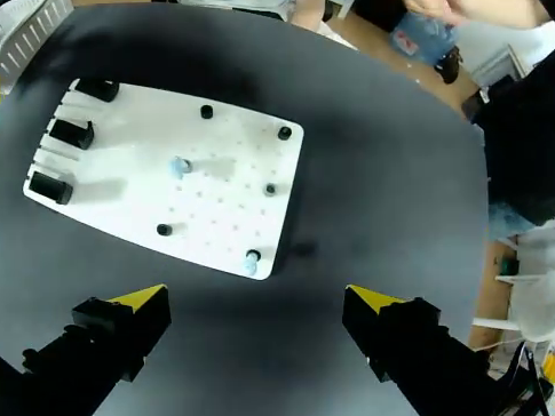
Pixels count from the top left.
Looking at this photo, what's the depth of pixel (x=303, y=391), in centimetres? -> 20.5
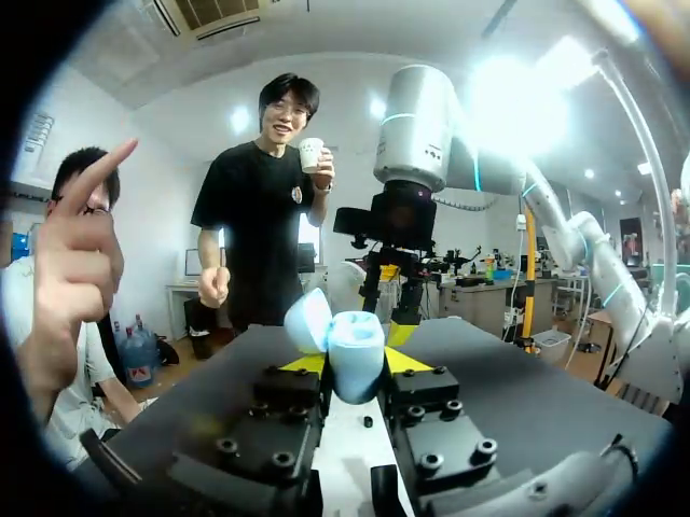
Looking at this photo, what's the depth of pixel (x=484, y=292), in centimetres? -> 142.8
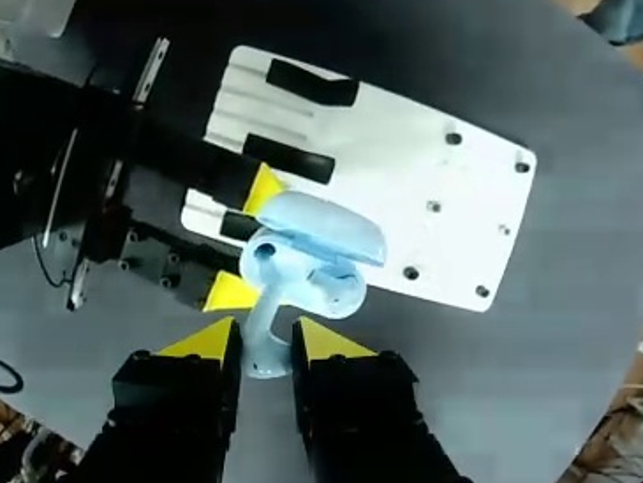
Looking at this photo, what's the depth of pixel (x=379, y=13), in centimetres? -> 27.8
